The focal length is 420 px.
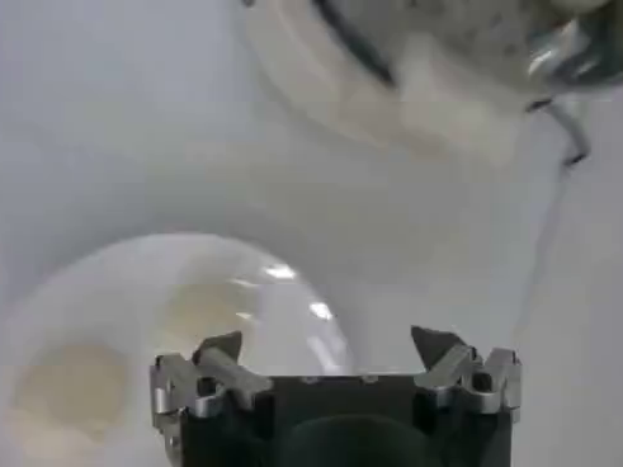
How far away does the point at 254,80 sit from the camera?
0.38 meters

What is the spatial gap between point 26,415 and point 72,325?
7.6 centimetres

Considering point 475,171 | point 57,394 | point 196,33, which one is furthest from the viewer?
point 475,171

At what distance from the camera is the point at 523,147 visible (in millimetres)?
481

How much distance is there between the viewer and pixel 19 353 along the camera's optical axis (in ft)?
1.00

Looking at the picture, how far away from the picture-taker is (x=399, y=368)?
43.3 cm

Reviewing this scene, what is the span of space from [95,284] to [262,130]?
192 millimetres

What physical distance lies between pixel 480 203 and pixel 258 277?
0.867ft

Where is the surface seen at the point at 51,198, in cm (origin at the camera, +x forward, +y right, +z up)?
(32.3, -20.5, 2.7)

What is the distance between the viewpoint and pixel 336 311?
40.7 centimetres

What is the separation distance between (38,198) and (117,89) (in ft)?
0.35

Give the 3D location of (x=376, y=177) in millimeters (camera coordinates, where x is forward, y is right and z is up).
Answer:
(419, 65, 57)

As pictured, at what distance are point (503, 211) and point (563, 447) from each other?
313mm

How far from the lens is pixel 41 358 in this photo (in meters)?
0.32

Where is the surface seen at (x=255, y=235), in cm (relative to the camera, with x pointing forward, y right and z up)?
(37.9, -5.1, -0.2)

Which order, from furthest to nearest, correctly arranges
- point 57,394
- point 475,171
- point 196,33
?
1. point 475,171
2. point 196,33
3. point 57,394

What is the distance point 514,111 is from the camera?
0.22 meters

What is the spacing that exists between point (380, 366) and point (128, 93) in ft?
1.14

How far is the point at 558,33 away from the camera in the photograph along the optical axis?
11.96 inches

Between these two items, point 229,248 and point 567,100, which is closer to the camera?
point 229,248

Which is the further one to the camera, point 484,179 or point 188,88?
point 484,179

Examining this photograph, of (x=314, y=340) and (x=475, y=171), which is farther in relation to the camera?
(x=475, y=171)

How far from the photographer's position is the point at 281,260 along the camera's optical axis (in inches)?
14.44
